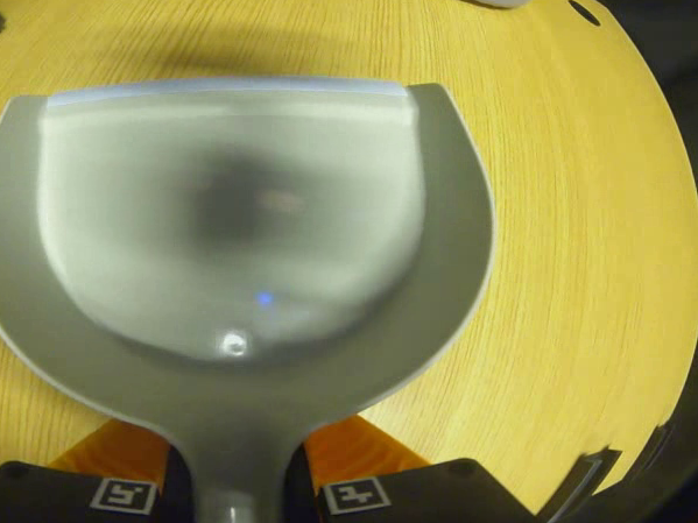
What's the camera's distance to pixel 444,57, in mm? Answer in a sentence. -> I'd estimate 193 millimetres.
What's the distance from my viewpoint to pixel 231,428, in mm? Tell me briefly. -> Somewhere near 103 millimetres.
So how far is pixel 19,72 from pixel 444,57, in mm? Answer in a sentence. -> It comes to 256 millimetres.
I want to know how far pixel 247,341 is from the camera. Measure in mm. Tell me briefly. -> 139 millimetres from the camera.
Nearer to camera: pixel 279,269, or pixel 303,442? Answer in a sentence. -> It looks like pixel 303,442 is nearer.
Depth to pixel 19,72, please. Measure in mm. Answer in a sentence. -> That's 120 millimetres.
